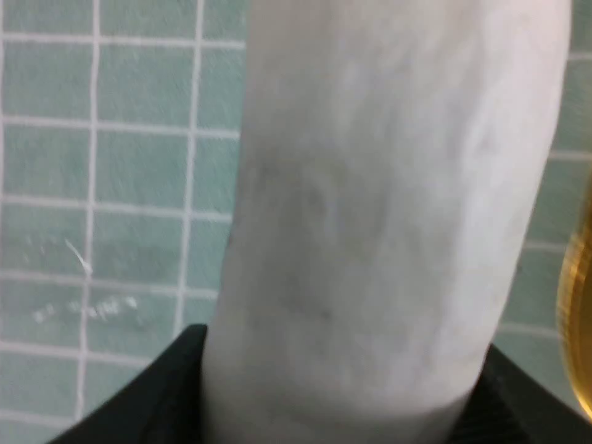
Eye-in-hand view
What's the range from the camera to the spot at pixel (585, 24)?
211 mm
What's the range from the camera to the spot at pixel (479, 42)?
67 mm
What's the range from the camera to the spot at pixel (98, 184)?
262 mm
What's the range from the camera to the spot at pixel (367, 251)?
71 mm
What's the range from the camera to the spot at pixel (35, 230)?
272 mm
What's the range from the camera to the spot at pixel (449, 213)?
71 mm
